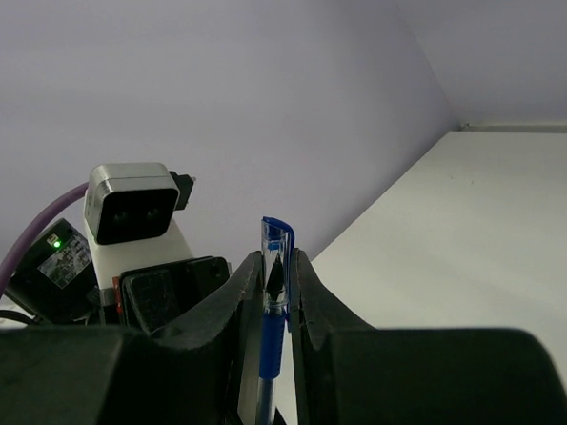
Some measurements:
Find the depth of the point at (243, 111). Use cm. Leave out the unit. 67.9
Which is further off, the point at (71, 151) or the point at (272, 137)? point at (272, 137)
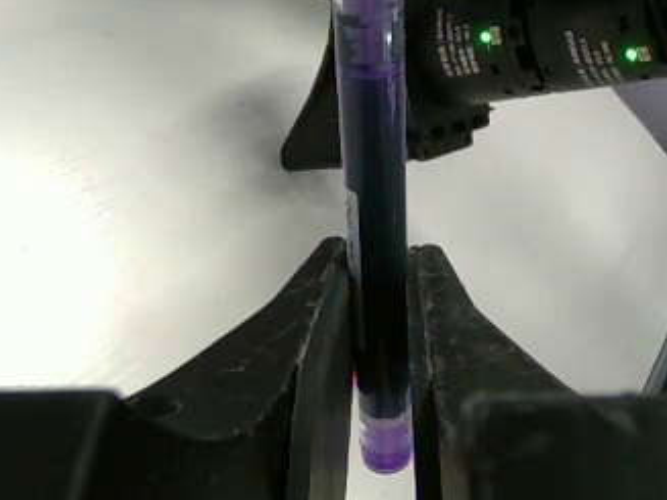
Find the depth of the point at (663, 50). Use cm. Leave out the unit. 29.0
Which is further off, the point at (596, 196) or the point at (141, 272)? point at (596, 196)
